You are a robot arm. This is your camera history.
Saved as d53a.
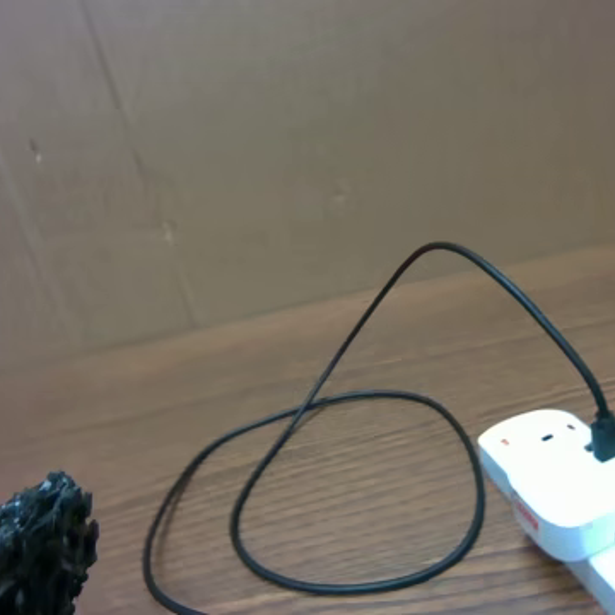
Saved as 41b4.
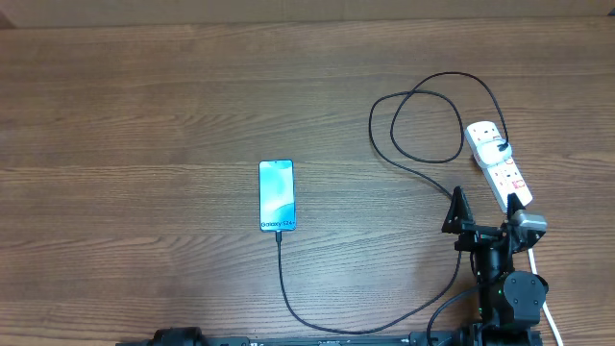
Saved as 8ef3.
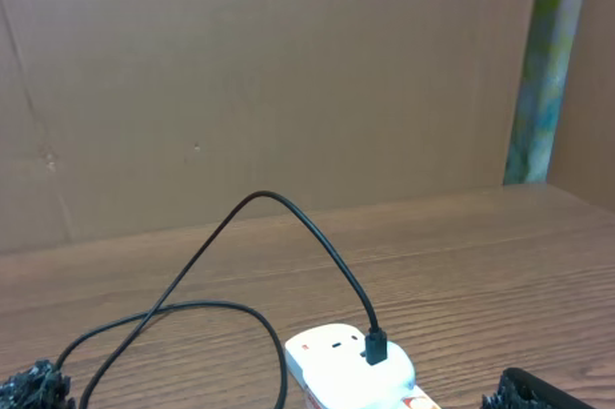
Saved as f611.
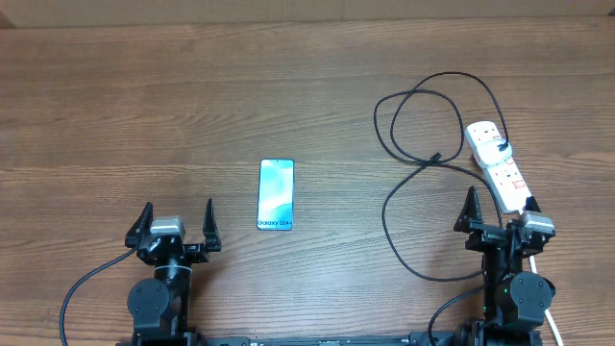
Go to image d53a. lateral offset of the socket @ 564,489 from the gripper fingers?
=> 90mm to the right
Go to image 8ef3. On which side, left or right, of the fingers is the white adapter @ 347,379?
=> right
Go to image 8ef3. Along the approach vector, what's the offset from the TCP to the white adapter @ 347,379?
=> about 136mm
